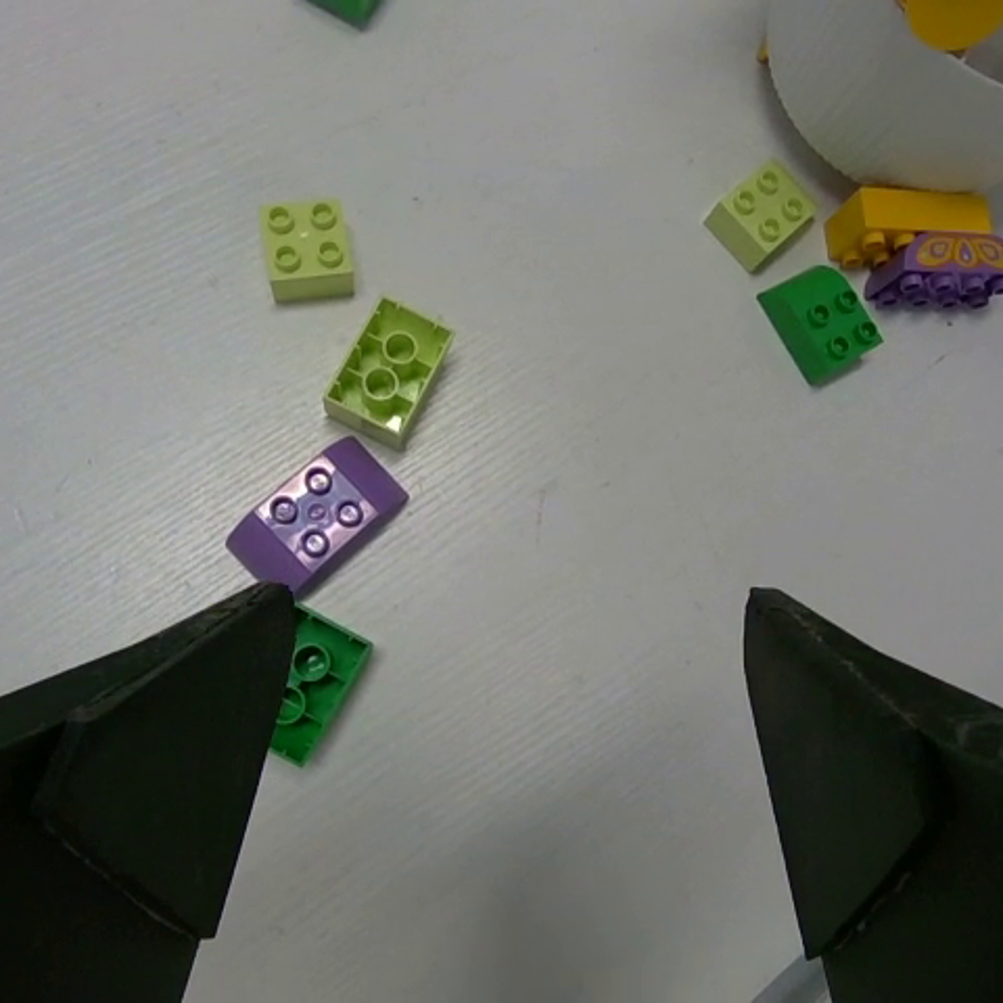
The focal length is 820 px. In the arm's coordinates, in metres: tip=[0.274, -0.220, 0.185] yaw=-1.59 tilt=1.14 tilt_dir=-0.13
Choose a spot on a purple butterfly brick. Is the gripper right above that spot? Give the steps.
Purple butterfly brick: at (943, 270)
Spot straight below the gripper: (431, 657)
Error right in the image ≈ 0.214 m
Error up in the image ≈ 0.168 m
Image right, in the arm's axes = (cos(yaw), sin(yaw)) = (cos(-1.59), sin(-1.59)) = (-0.019, -1.000)
Image up, in the arm's axes = (-sin(yaw), cos(yaw)) = (1.000, -0.019)
Move = error right × image right + error up × image up = 0.214 × (-0.019, -1.000) + 0.168 × (1.000, -0.019) = (0.164, -0.217) m
Target = tip + move = (0.274, -0.220) + (0.164, -0.217) = (0.438, -0.437) m
Distance to move = √(0.164² + (-0.217)²) = 0.272 m
Lined up (within 0.02 m)? 0.272 ≥ 0.02, so no
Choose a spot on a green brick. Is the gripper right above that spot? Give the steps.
Green brick: at (818, 314)
Spot straight below the gripper: (431, 657)
Error right in the image ≈ 0.160 m
Error up in the image ≈ 0.148 m
Image right, in the arm's axes = (cos(yaw), sin(yaw)) = (cos(-1.59), sin(-1.59)) = (-0.019, -1.000)
Image up, in the arm's axes = (-sin(yaw), cos(yaw)) = (1.000, -0.019)
Move = error right × image right + error up × image up = 0.160 × (-0.019, -1.000) + 0.148 × (1.000, -0.019) = (0.145, -0.163) m
Target = tip + move = (0.274, -0.220) + (0.145, -0.163) = (0.419, -0.383) m
Distance to move = √(0.145² + (-0.163)²) = 0.218 m
Lined up (within 0.02 m)? 0.218 ≥ 0.02, so no
